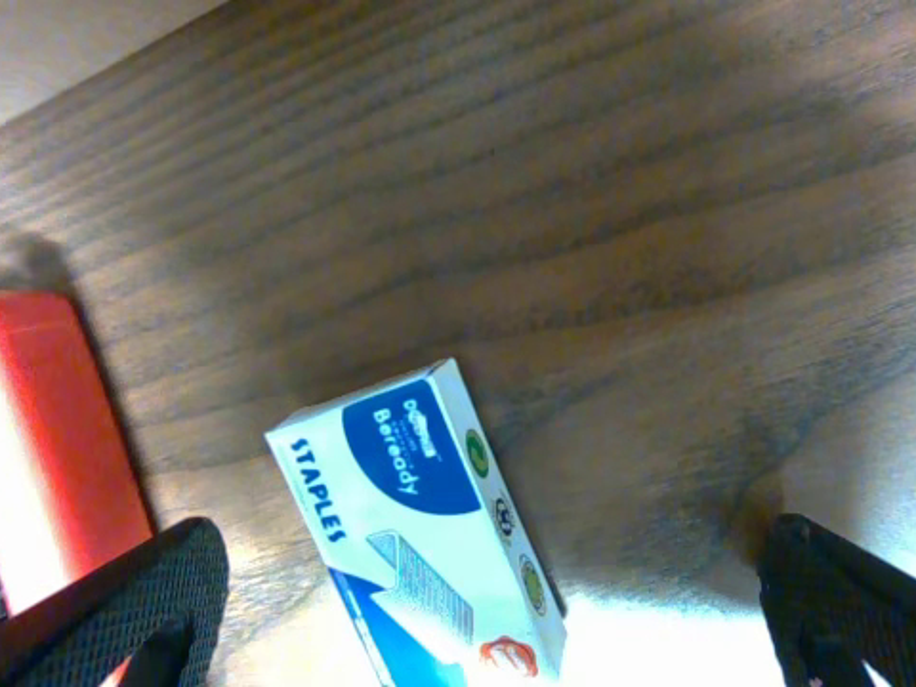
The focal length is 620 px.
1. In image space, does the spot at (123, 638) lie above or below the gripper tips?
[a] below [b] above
a
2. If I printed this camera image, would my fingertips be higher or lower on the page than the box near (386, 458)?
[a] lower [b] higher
a
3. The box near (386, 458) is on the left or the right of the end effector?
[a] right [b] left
b
